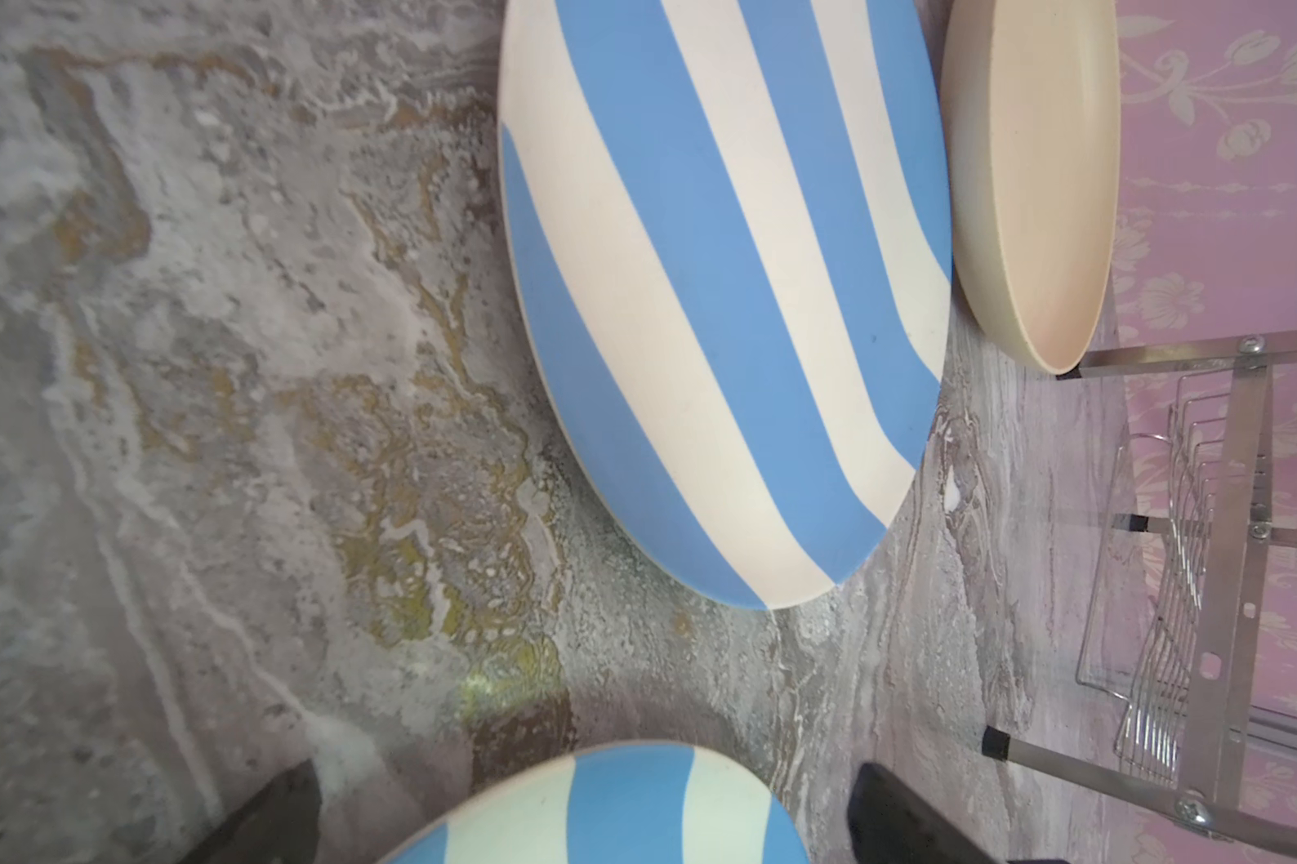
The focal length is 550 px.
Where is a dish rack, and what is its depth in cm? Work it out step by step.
Pixel: (1190, 716)
Edge pixels: (1177, 345), (1177, 821)
Span in pixels = 821 - 345 = 476 px
Physical span: about 23.7 cm
Depth = focal length * physical span / span in pixels = 550 * 23.7 / 476 = 27.4 cm
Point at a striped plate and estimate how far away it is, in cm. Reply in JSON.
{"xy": [728, 168], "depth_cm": 14.8}
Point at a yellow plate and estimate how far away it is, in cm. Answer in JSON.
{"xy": [1032, 107], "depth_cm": 28.5}
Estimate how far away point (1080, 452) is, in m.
0.41
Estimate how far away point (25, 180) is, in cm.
7.2
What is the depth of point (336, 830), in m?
0.10
